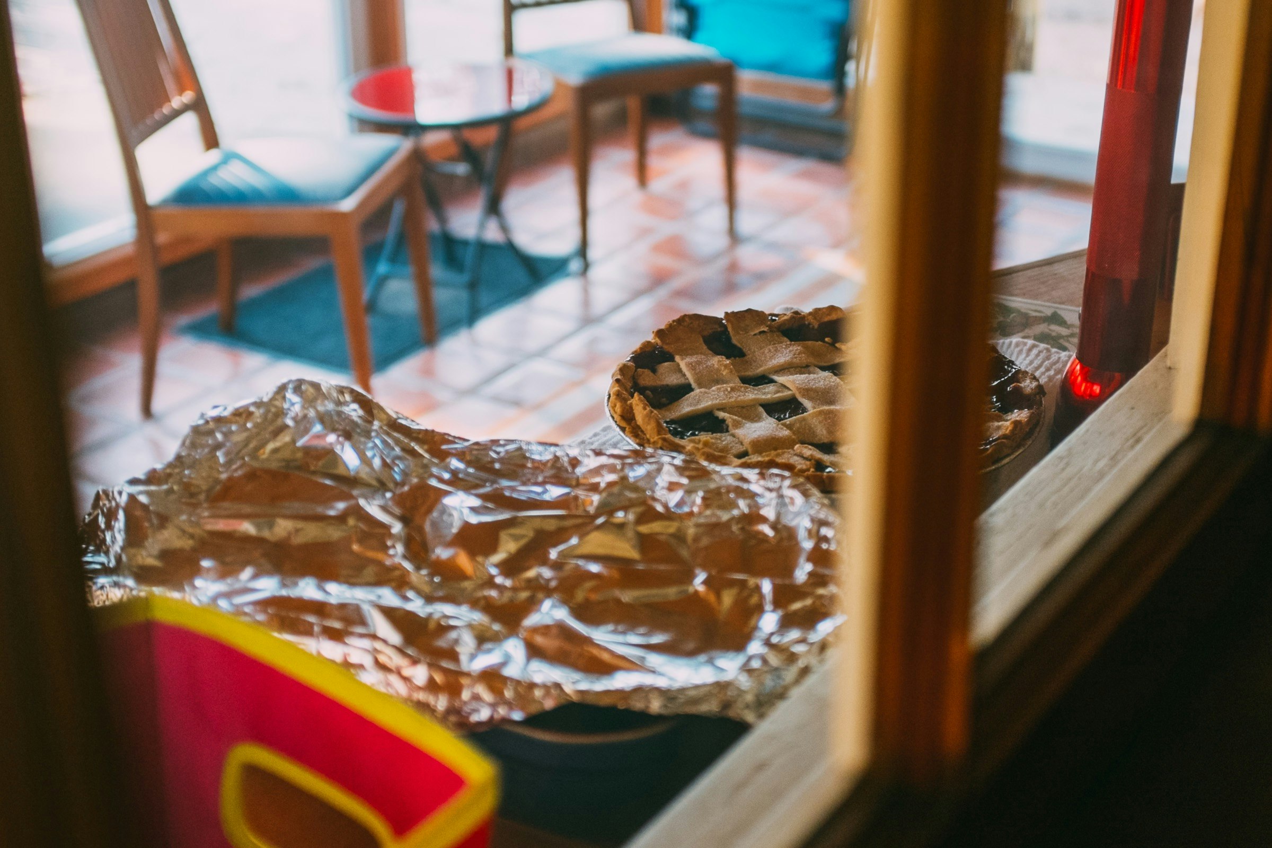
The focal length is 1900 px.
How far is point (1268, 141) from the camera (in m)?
1.119
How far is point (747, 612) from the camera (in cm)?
100.9
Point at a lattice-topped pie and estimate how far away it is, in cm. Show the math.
Position in the image: (777, 394)
Endpoints: (614, 383), (1041, 409)
Size in the image = √((1041 − 614)² + (409 − 383)²) = 428 px
Real size ≈ 28.9 cm
Distance from the camera = focal length × real size / size in the image = 1900 × 28.9 / 428 = 128.3 cm
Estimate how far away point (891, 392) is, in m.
0.819
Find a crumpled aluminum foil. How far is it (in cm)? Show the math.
Position in the image: (480, 558)
Endpoints: (93, 508), (841, 619)
Size in the image = √((841 − 93)² + (619 − 508)²) = 756 px
Real size ≈ 41.9 cm
Distance from the camera = focal length × real size / size in the image = 1900 × 41.9 / 756 = 105.3 cm
